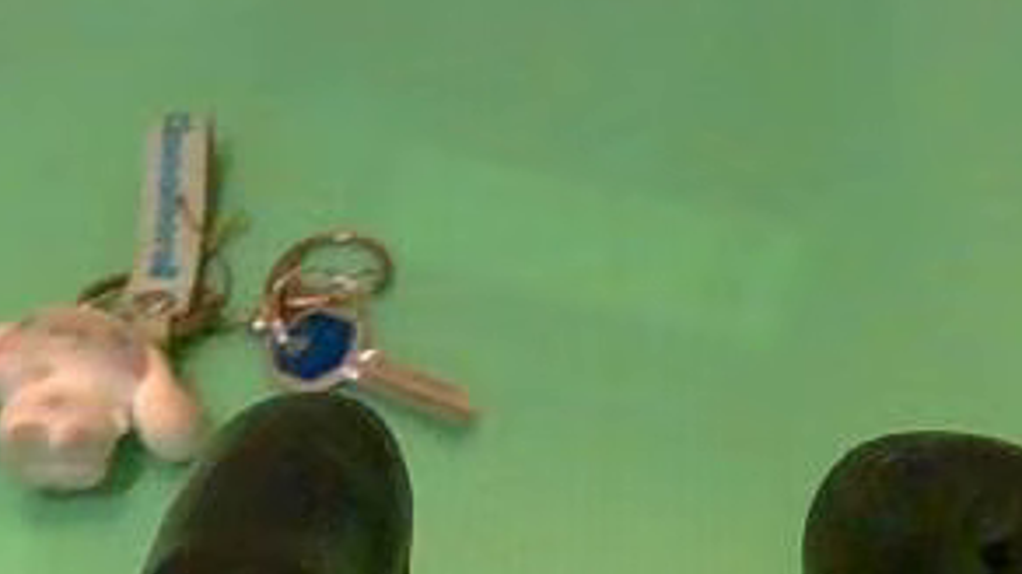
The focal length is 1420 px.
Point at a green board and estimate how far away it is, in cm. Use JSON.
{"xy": [691, 47], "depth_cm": 33.5}
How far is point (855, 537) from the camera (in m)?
0.094
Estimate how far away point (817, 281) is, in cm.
27.9
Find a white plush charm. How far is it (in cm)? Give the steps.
Position in the image: (71, 379)
Opposite edges: (33, 317), (83, 488)
Apparent size = sqrt((83 - 33)^2 + (488 - 317)^2) = 178 px
Physical size ≈ 3.3 cm
Distance from the camera = focal length * physical size / apparent size = 1420 * 3.3 / 178 = 26.3 cm
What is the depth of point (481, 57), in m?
0.338
